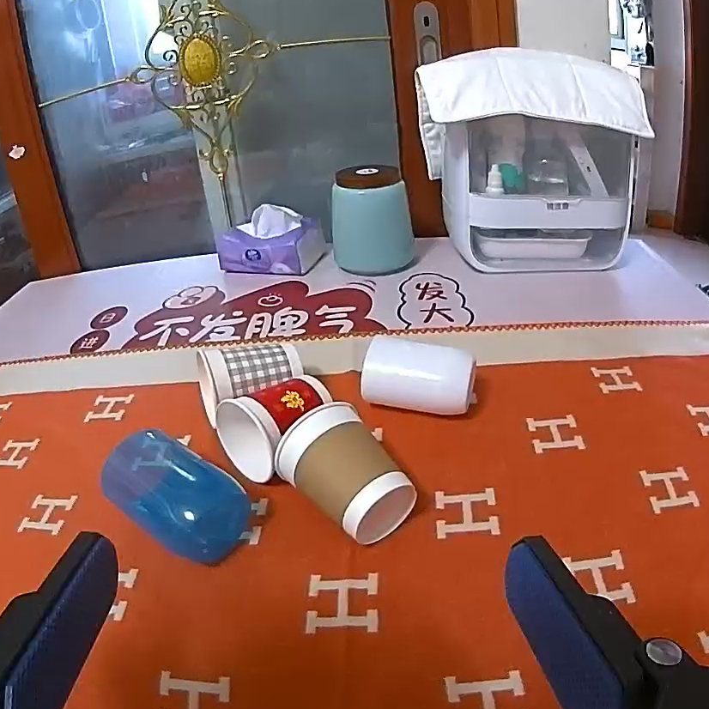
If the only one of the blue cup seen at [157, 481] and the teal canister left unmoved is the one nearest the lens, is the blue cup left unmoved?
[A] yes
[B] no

A

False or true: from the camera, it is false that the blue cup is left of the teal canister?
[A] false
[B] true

A

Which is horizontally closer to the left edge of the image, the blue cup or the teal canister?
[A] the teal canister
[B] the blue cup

B

